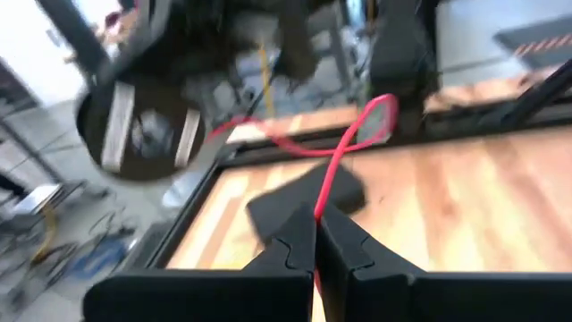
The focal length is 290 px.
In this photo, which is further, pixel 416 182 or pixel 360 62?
pixel 360 62

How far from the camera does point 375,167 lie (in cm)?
45.0

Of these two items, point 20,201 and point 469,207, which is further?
point 20,201

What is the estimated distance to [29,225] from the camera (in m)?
2.101

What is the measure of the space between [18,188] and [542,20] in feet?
14.745

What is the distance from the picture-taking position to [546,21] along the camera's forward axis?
220.2 cm

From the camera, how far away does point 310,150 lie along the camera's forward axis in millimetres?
522

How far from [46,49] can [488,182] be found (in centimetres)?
578.6

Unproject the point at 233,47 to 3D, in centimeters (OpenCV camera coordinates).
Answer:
(-3.3, -7.0, 17.4)

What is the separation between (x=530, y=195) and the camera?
328 millimetres

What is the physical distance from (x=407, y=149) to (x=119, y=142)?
1.351ft

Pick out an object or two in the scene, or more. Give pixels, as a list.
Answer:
- red-orange cord [319,201]

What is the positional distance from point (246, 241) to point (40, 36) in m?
5.576

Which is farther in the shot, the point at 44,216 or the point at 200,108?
the point at 44,216

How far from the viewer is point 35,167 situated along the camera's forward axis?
260.3cm

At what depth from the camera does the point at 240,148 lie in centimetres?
60.5

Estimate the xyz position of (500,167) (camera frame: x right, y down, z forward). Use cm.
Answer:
(27.6, 0.5, 37.2)

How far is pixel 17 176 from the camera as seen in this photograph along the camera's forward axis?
259.3cm
